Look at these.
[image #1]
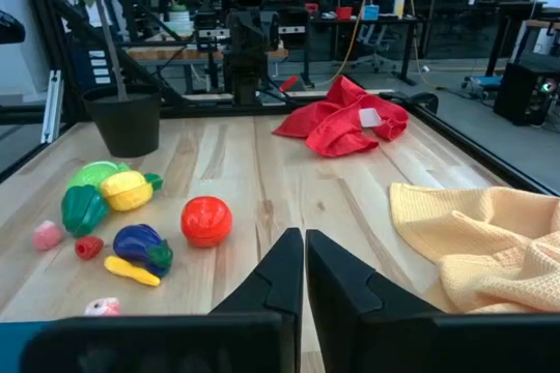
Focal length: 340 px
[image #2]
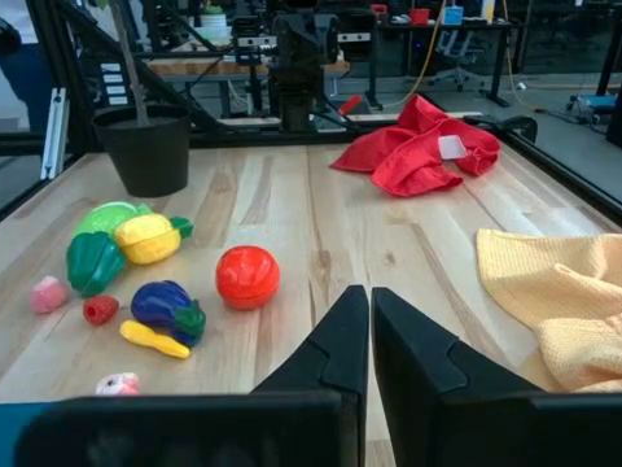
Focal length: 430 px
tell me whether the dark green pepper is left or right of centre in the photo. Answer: left
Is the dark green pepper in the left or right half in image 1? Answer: left
